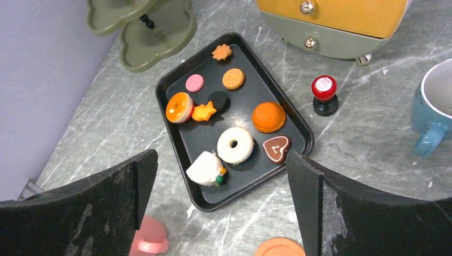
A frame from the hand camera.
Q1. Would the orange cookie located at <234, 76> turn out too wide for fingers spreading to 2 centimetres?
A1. yes

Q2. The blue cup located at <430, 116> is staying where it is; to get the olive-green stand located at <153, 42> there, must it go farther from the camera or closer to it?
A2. closer

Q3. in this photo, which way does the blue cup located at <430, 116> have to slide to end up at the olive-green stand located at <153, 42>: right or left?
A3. left

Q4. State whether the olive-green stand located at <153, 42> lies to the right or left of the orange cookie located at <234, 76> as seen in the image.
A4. left

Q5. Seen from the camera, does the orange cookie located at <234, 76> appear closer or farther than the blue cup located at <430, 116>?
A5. farther

